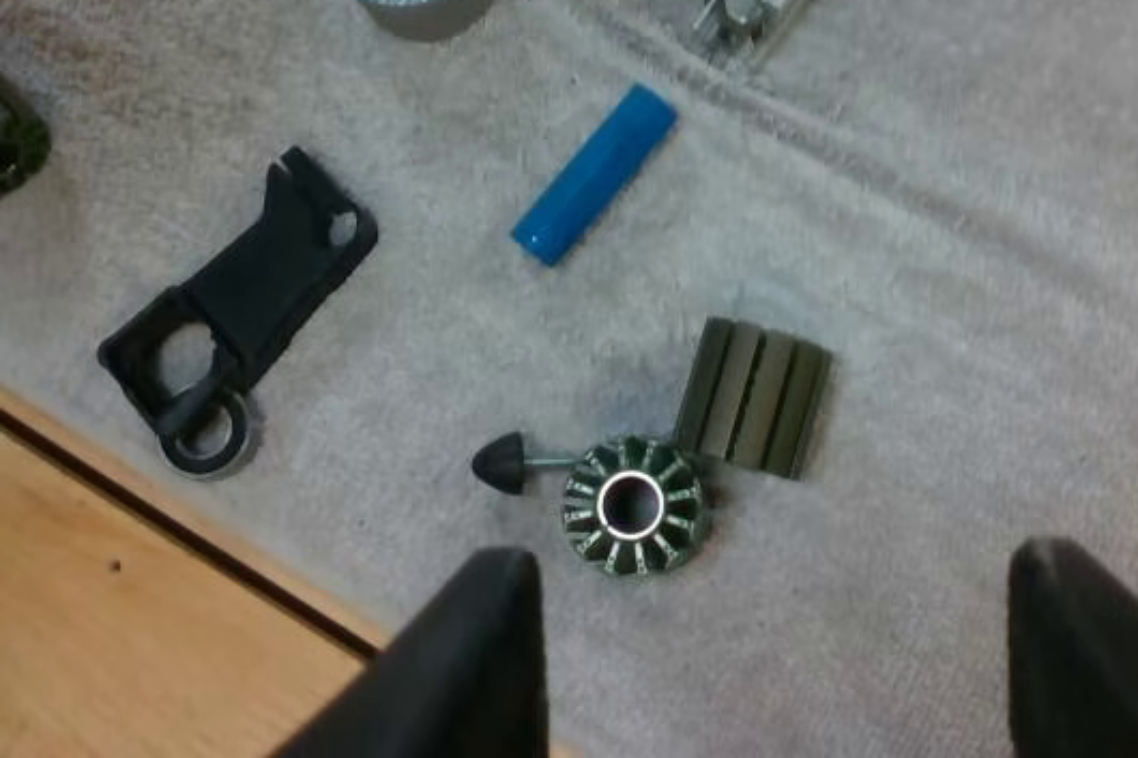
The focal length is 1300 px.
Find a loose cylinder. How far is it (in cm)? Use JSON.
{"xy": [595, 175], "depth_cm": 41.6}
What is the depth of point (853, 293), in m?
0.42
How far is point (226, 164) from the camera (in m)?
0.44
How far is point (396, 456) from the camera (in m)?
0.42
